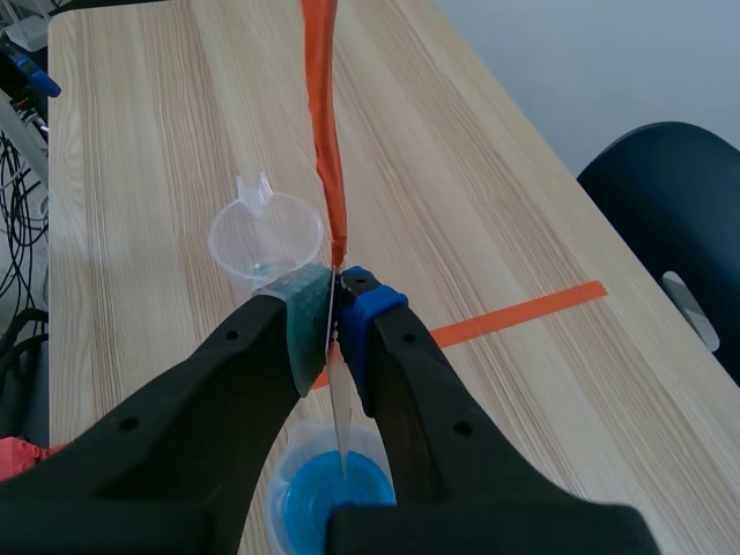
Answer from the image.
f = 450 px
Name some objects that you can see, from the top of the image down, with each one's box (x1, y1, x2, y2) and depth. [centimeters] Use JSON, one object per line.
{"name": "dark blue chair", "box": [578, 123, 740, 384], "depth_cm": 53.7}
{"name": "clear plastic cup", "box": [208, 173, 323, 303], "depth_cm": 43.1}
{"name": "orange tape strip", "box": [312, 281, 607, 388], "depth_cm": 44.6}
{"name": "clear plastic cup", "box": [265, 422, 394, 555], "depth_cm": 32.6}

